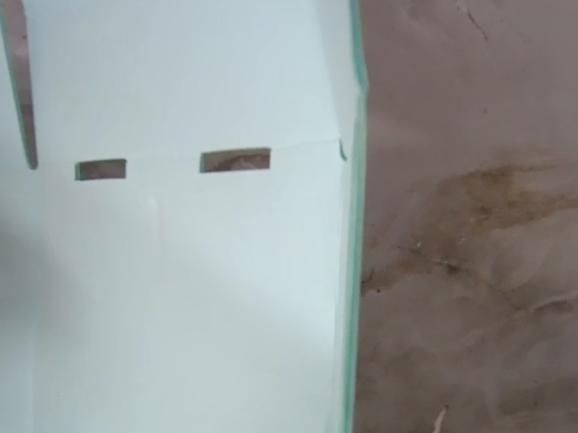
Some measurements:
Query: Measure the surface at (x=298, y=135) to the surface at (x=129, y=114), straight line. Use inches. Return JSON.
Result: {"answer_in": 1.9}
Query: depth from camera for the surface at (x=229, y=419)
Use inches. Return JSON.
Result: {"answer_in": 4.7}
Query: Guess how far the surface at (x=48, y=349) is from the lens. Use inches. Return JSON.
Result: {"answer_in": 5.6}
